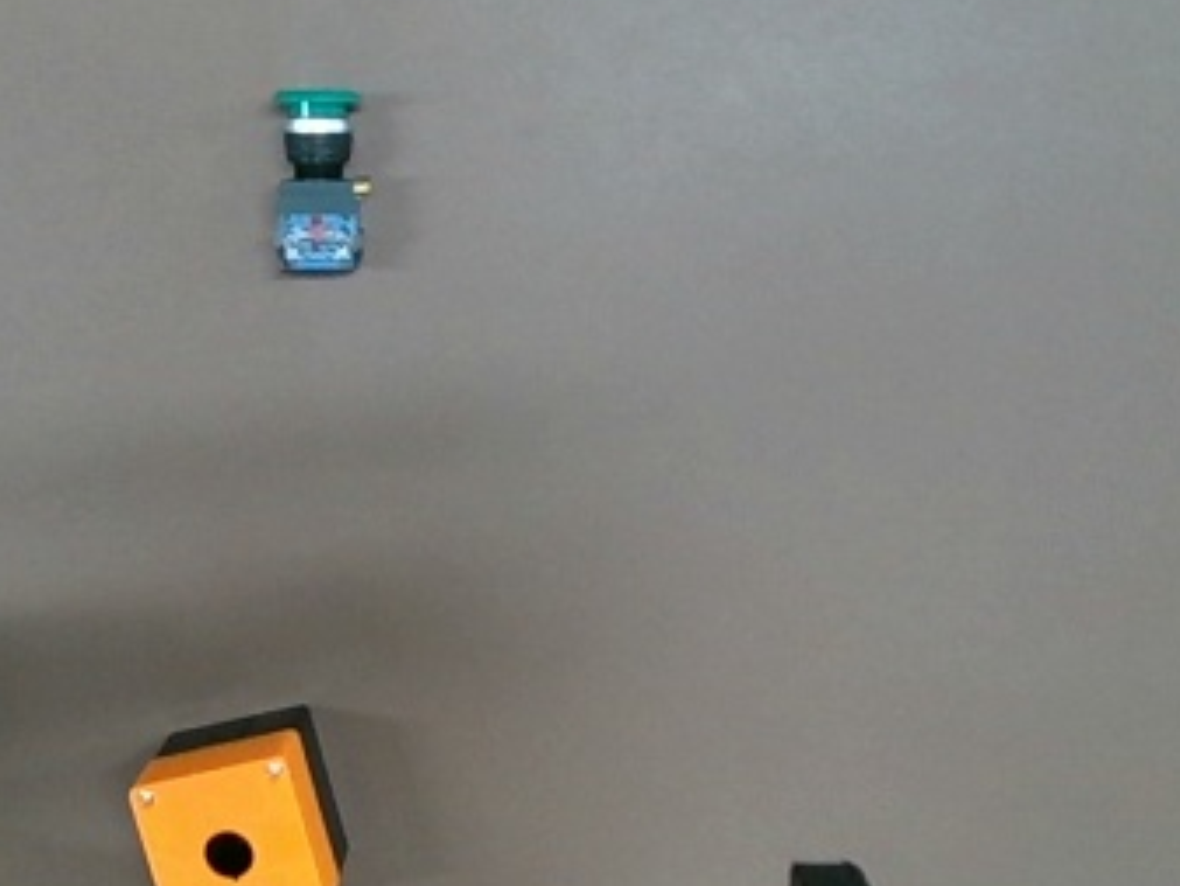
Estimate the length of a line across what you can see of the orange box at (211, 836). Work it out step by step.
Physical span ≈ 8.4 cm
Endpoints: (145, 852), (333, 809)
Span in pixels = sqrt((333 - 145)^2 + (852 - 809)^2) = 193 px
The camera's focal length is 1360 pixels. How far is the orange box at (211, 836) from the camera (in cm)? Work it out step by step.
Depth = focal length * physical span / span in pixels = 1360 * 8.4 / 193 = 59.2 cm
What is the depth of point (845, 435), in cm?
61.2
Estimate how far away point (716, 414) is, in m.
0.61
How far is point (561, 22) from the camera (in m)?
0.59
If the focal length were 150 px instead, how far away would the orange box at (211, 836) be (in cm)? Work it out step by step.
Depth = focal length * physical span / span in pixels = 150 * 8.4 / 193 = 6.5 cm
